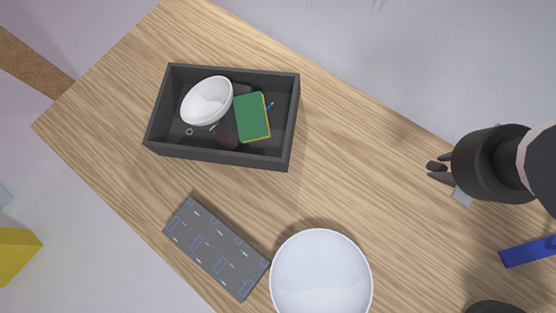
Let me know whether the box at <217, 249> is farther from the camera than 20 centimetres.
=> yes
distance from camera to the plug at <435, 166> in centimetres? Digits only.
=> 42.6
Who's closer to the camera, the bowl at <320, 274> or the point at <419, 85>?
=> bowl at <320, 274>
Camera distance of the point at <235, 285> in centimetres? Digits only.
=> 52.7
Work out how far the point at <283, 19> is from the camera's viewpoint. Report lengths in centimetres. Digits only.
=> 171.9
Check which of the point at <469, 107> and the point at <326, 241> is farther from the camera.
=> point at <469, 107>
